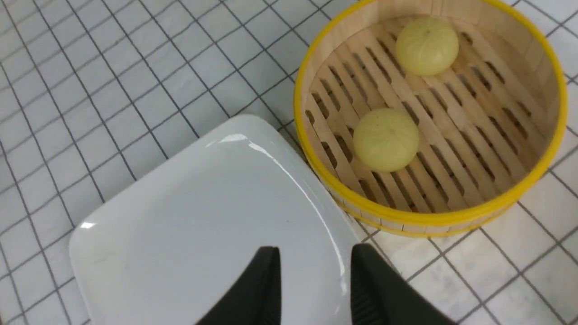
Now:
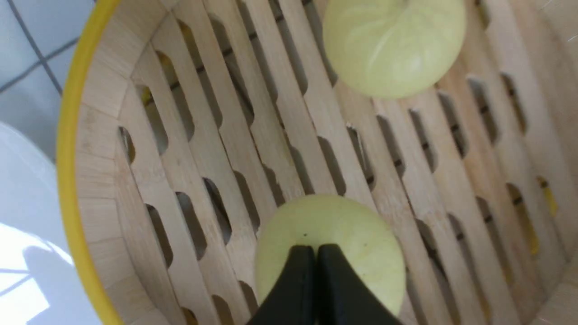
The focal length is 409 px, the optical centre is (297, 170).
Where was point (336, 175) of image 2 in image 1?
[412, 118]
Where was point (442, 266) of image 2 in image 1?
[476, 150]
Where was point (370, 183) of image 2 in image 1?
[431, 116]
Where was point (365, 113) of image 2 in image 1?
[422, 87]
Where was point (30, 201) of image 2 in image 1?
[259, 159]
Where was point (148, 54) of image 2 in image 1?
[316, 78]
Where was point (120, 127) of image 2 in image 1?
[306, 110]
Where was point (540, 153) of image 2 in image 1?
[514, 88]
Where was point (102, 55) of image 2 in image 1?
[303, 74]
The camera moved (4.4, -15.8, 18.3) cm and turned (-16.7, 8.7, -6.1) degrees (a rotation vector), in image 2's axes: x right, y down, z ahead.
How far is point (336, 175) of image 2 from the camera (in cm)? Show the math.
In image 1: (412, 118)
Lens distortion: small
Without the rotation = (412, 118) rotated by (16.7, -8.7, 6.1) degrees = (365, 3)
Shift in y = 3 - 175 = -172 px
Pixels from centre = 3 - 170 = -167 px
Depth = (focal length · move down - pixels from centre · move ahead) / shift = (409 · (-15.8) - (-167) · 18.3) / (-172) = (-6462.2 - (-3056.1)) / (-172) = -3406.1 / (-172) = 19.8 cm
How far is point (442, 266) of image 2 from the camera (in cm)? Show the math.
In image 1: (476, 150)
Lens distortion: small
Without the rotation = (476, 150) rotated by (16.7, -8.7, 6.1) degrees = (420, 46)
Shift in y = 46 - 266 = -220 px
Pixels from centre = 46 - 170 = -124 px
Depth = (focal length · move down - pixels from centre · move ahead) / shift = (409 · (-15.8) - (-124) · 18.3) / (-220) = (-6462.2 - (-2269.2)) / (-220) = -4193 / (-220) = 19.1 cm
